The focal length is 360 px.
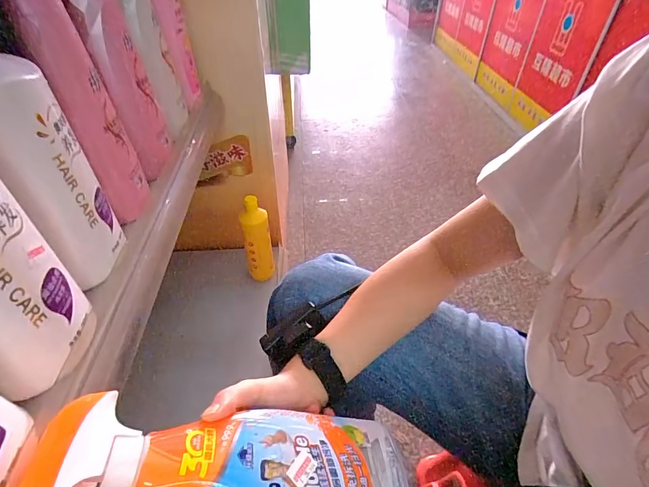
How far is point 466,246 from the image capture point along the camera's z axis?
0.387 meters

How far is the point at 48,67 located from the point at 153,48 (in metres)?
0.195

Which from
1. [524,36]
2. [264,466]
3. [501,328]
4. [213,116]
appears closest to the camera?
[264,466]

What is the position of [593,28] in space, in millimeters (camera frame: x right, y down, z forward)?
(1090, -872, 1468)

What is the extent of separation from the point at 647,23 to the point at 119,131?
1789mm

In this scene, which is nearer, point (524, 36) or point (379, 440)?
point (379, 440)

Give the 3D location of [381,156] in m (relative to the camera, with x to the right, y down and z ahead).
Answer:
(0.279, -0.423, 1.758)

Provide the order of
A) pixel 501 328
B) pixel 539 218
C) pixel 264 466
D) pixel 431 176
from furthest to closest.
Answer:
pixel 431 176, pixel 501 328, pixel 539 218, pixel 264 466

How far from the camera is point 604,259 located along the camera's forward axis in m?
0.246

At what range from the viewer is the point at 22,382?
0.246 meters

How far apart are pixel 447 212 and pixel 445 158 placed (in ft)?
1.575

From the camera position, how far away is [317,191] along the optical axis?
152.6 centimetres

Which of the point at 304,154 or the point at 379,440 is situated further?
the point at 304,154

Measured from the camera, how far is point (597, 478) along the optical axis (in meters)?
0.290

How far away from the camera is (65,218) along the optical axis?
0.288 m

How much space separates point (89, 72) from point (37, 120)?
0.097m

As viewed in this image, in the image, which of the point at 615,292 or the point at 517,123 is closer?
the point at 615,292

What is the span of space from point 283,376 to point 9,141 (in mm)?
273

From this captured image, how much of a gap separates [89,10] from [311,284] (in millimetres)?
348

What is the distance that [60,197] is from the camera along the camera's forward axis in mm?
279

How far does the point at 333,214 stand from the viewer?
1375 mm

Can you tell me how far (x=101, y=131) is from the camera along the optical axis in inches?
13.46

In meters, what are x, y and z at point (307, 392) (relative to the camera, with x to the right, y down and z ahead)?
(-0.016, 0.139, 0.337)
